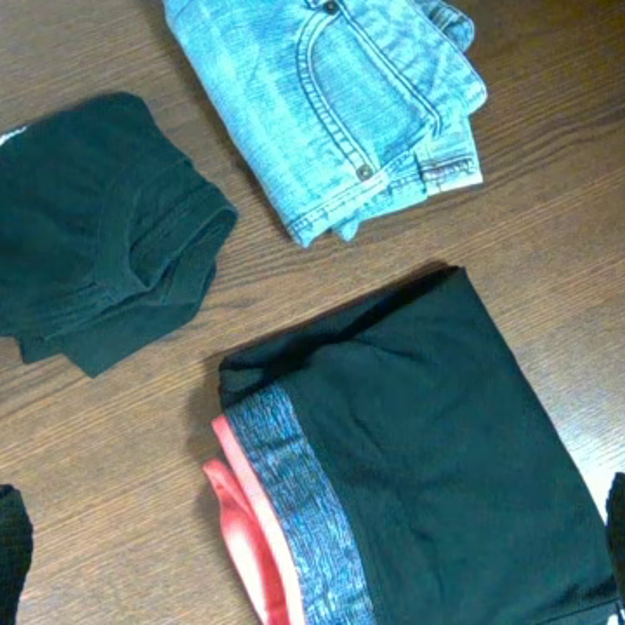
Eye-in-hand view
[request] Would the gripper's fingertips be short of the black garment seen at [426, 424] after a 50 centimetres push forward?
(A) No
(B) Yes
[reply] A
[request] Would the gripper be moving toward the teal garment seen at [82, 223] if it shifted to the right?
(A) Yes
(B) No
[reply] B
[request] Which horizontal direction does the teal garment seen at [82, 223] take toward the blue garment seen at [344, 85] in this image, right or left?
(A) right
(B) left
[reply] A
[request] Getting the teal garment seen at [82, 223] to the black garment seen at [426, 424] means moving it which way on screen, right or left?
(A) right
(B) left
[reply] A
[request] The black garment seen at [426, 424] stays where it is. Does the blue garment seen at [344, 85] need to move up or down in the image to get there?
(A) up
(B) down
[reply] B
